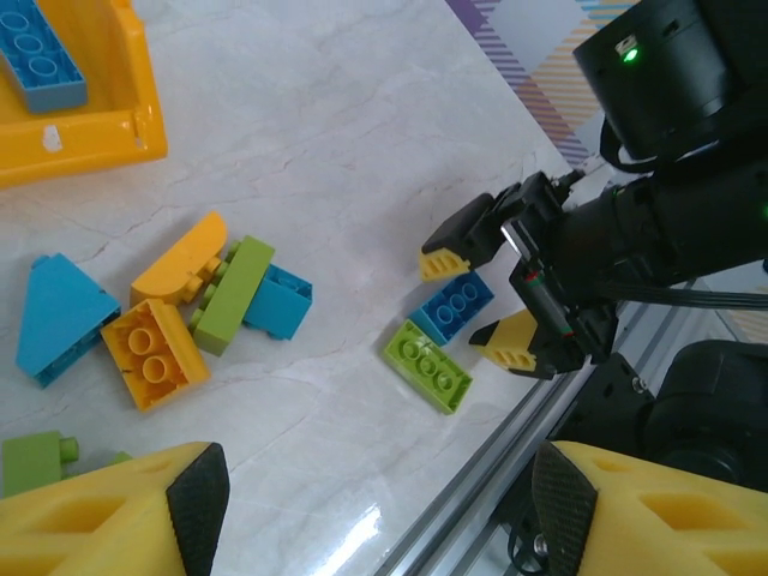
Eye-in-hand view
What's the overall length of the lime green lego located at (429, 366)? 0.065m
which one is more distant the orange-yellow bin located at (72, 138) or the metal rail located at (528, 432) the metal rail
